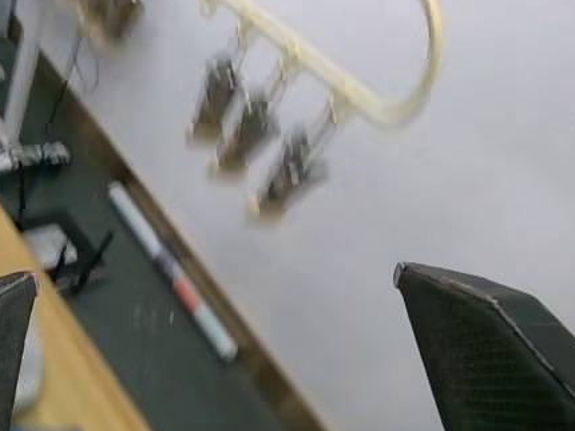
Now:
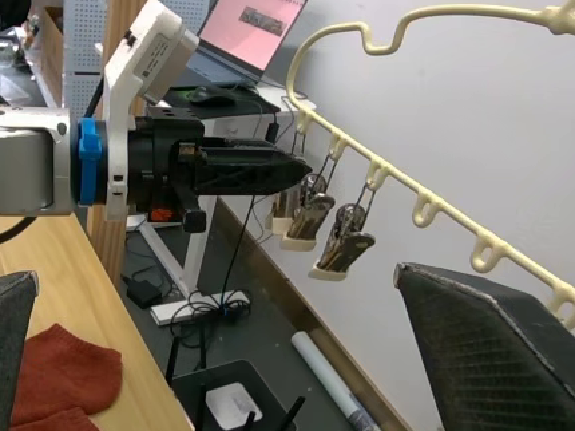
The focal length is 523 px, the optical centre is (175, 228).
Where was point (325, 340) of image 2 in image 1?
[140, 193]
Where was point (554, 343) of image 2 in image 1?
on the gripper
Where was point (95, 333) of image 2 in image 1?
out of view
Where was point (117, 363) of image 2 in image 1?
out of view
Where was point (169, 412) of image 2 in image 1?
out of view
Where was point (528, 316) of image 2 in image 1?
on the gripper
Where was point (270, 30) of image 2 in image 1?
out of view
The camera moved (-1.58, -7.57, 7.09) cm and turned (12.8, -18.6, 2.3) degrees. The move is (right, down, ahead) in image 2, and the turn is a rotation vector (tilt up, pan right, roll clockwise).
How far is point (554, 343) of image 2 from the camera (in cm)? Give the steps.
Match in image 1: it moves with the camera, so can't triangulate
Depth by eye ~ 6.9 cm
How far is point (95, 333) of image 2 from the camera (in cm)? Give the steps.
Match in image 1: out of view, so can't triangulate
Depth by eye ~ 49.2 cm
